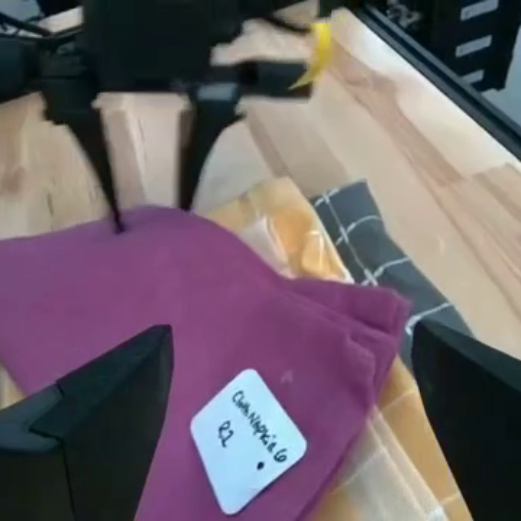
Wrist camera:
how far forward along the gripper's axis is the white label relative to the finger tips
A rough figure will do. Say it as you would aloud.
Sixty-four millimetres.

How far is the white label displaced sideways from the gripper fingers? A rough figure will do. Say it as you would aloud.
Left twelve millimetres.

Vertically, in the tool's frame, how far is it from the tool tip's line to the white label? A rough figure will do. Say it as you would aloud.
Down seventy-eight millimetres.

